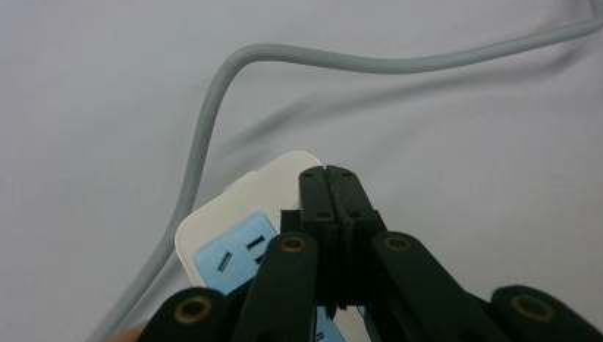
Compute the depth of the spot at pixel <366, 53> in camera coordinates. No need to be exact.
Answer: Approximately 0.19 m
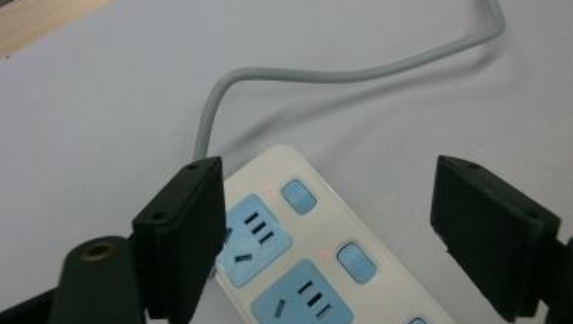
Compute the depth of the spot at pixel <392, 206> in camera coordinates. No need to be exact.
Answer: Approximately 0.20 m
